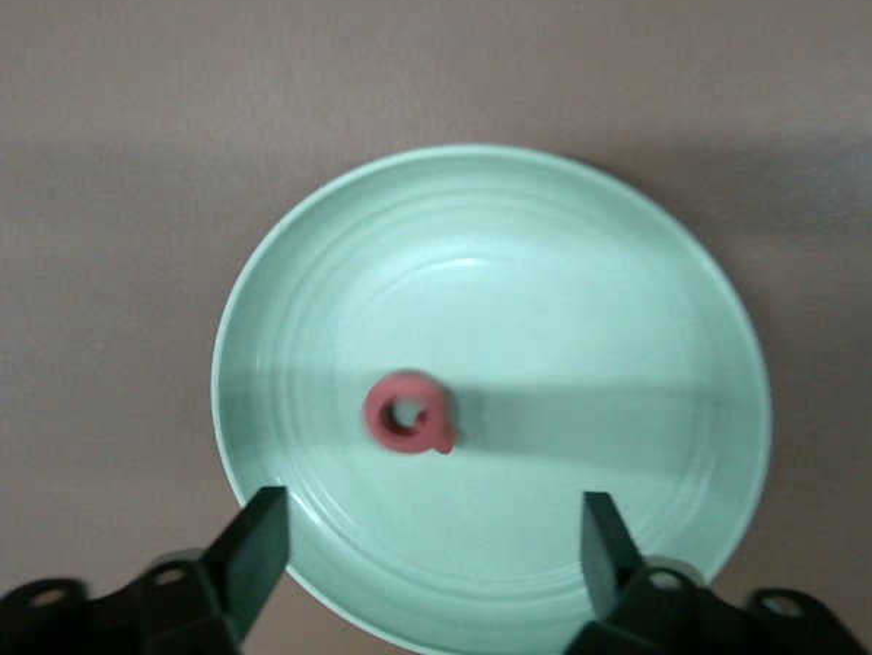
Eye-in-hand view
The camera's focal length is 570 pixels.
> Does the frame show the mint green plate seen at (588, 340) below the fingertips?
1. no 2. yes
1
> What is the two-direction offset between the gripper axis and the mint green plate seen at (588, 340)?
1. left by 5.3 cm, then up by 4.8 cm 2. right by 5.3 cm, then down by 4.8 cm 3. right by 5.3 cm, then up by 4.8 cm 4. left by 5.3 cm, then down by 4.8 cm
3
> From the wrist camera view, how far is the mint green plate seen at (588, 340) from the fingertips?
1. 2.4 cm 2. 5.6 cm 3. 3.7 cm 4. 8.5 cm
4
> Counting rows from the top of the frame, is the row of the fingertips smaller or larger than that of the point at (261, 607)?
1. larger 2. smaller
2
